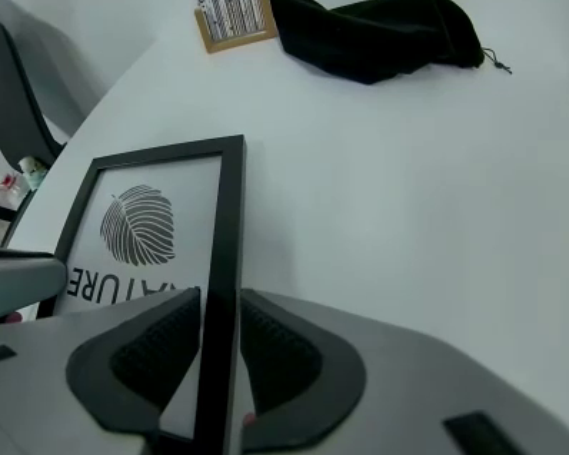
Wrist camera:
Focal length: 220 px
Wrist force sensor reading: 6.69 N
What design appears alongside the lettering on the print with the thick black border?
A dark, veined leaf
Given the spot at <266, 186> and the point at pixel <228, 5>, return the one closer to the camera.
spot at <266, 186>
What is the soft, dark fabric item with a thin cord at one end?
It is a drawstring pouch.
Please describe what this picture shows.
A robotic gripper is positioned over a black-framed leaf print on a white table, with a dark drawstring pouch and a small wooden-framed picture farther back.
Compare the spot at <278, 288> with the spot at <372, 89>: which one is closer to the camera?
spot at <278, 288>
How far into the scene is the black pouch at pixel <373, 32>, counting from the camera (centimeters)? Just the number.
15.4
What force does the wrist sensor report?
The wrist sensor reports a force of 6.69 N.
